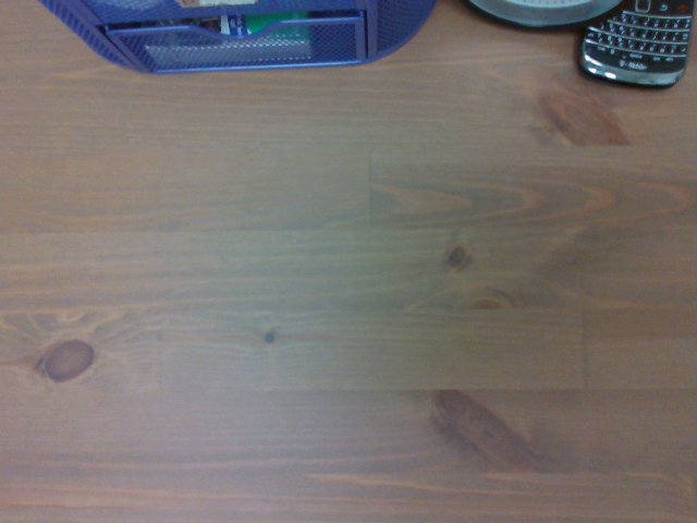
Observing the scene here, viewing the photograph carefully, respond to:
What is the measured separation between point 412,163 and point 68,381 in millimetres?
241

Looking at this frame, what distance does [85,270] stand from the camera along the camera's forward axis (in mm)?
398

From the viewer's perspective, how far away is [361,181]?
39.9cm

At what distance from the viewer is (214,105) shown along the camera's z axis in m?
0.406

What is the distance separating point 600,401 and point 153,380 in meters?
0.259

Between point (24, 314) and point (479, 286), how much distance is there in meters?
0.271

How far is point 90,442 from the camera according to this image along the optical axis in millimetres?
388

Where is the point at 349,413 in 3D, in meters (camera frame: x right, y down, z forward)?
(-0.001, 0.092, 0.384)

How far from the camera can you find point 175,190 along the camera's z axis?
1.316 feet

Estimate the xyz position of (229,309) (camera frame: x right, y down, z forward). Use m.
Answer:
(-0.072, 0.033, 0.393)

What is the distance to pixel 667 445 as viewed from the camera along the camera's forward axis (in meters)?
0.377

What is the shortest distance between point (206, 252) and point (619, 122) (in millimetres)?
259

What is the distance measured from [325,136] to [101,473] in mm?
237

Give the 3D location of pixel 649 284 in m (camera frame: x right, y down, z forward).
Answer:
(0.174, 0.017, 0.387)

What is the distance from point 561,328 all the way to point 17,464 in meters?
0.326

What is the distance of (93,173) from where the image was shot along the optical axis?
404 millimetres

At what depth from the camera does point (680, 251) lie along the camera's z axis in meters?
0.389

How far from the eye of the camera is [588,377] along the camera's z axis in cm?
38.2
